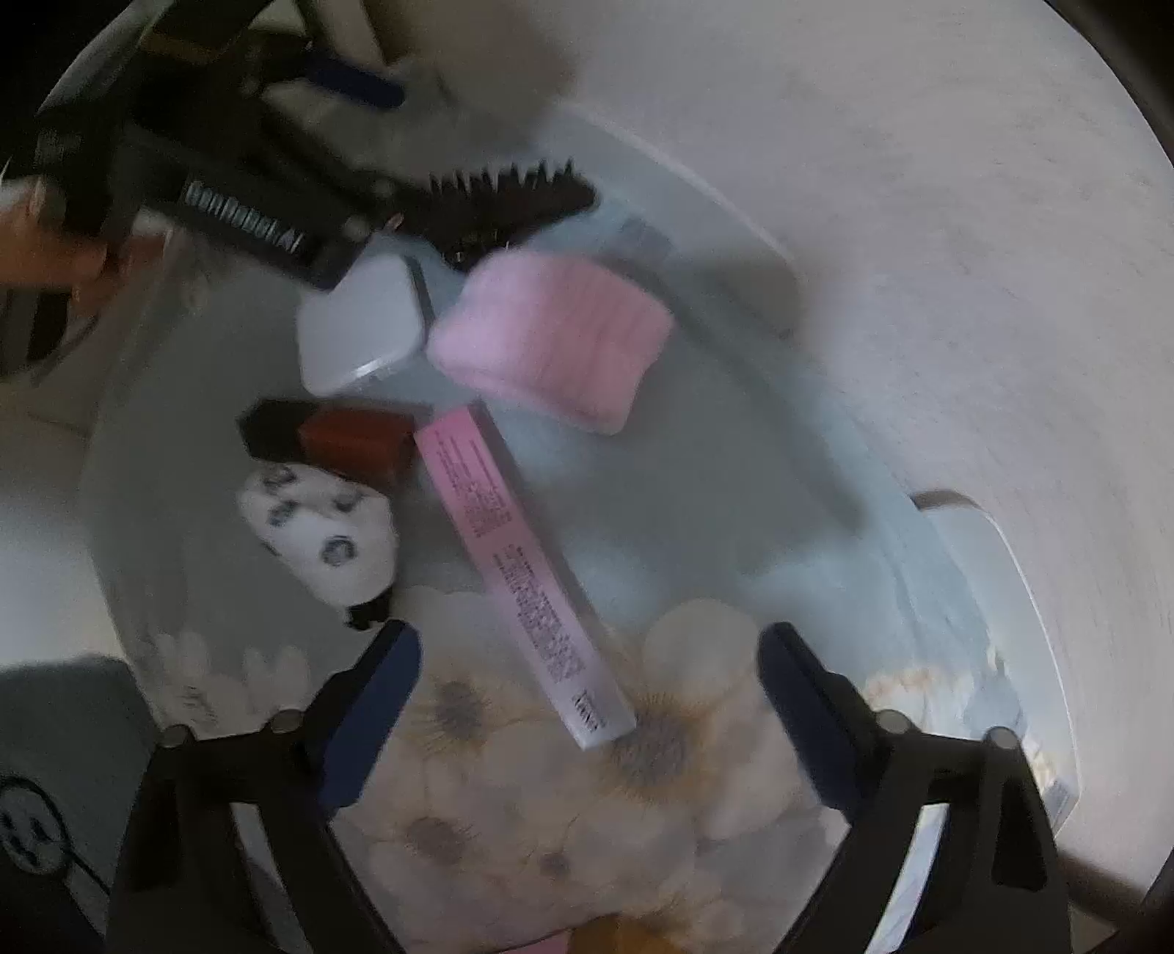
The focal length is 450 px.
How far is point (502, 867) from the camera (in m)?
0.14
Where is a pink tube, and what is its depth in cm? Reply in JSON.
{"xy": [513, 573], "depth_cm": 15.3}
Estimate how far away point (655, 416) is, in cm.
16.2
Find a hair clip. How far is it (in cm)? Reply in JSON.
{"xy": [505, 202], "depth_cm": 16.2}
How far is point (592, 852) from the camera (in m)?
0.14
